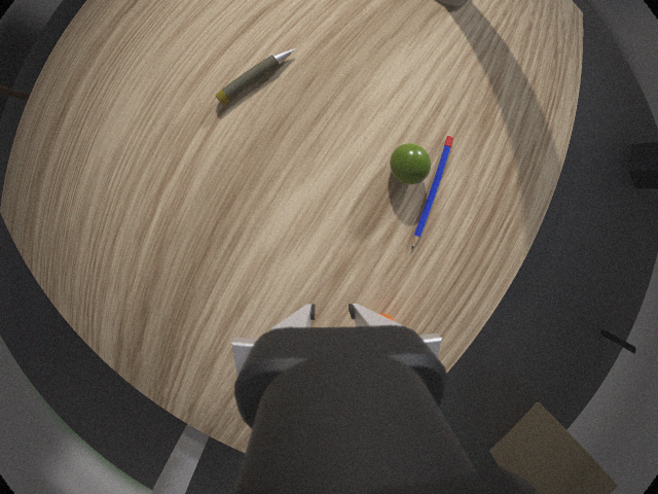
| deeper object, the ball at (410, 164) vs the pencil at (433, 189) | the pencil |
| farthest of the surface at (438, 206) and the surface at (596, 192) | the surface at (596, 192) |
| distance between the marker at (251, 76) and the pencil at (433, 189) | 23.6 cm |
